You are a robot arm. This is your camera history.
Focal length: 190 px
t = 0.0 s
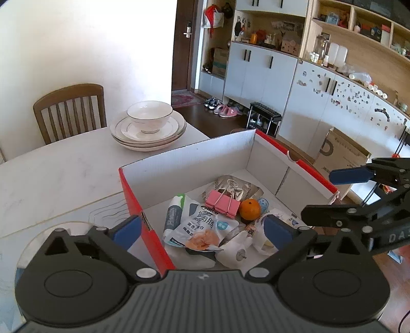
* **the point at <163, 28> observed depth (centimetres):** 94.0
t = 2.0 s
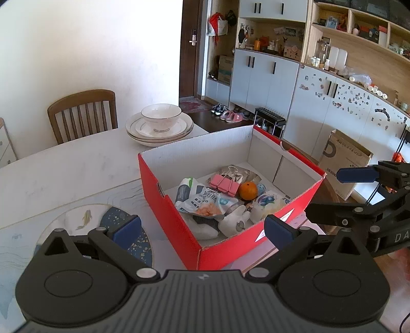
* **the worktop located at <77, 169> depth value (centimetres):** 43.1
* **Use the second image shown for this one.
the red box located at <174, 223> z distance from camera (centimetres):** 24.1
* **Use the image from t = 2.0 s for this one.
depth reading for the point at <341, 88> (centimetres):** 126.8
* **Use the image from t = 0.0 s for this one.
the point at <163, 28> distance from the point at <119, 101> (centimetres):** 55.3
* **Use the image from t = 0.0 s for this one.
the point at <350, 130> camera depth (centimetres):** 129.4
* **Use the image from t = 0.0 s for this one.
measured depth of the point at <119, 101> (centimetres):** 109.3
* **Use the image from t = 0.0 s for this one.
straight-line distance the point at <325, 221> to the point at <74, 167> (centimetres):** 48.6
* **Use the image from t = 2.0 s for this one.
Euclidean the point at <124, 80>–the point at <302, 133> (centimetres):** 173.2
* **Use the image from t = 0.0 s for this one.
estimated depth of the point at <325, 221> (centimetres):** 12.1
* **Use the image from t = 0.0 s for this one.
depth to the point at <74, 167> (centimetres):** 38.9
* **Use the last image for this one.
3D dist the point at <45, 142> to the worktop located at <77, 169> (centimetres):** 89.5
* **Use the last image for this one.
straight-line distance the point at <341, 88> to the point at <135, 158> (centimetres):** 175.5
